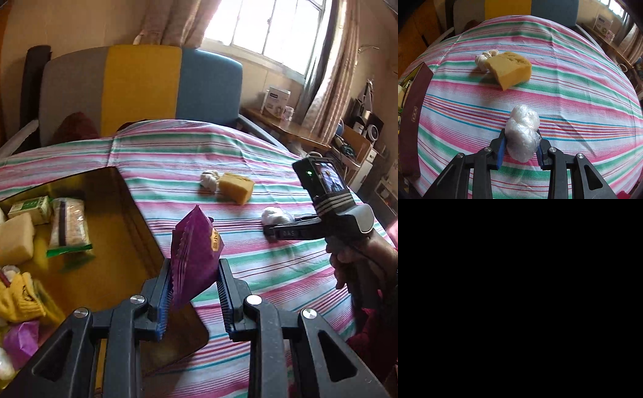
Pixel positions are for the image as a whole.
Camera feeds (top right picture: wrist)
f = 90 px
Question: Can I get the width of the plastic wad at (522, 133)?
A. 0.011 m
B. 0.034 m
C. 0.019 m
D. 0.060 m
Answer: B

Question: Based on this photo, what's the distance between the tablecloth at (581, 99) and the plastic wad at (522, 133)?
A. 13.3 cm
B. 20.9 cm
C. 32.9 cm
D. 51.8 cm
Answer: A

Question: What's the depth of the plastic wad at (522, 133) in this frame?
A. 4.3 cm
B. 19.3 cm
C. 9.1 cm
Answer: C

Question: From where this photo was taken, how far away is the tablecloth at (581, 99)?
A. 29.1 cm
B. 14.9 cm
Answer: B

